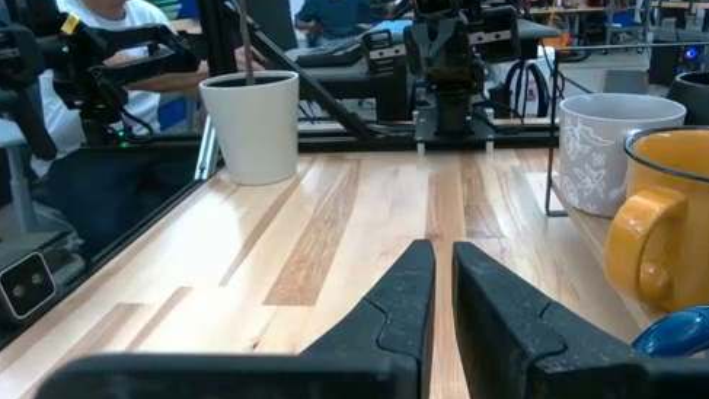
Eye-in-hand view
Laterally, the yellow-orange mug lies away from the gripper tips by fifteen centimetres right.
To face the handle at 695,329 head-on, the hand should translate eleven centimetres right and six centimetres down.
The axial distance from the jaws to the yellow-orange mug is sixteen centimetres.
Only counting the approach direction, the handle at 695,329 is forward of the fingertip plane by six centimetres.
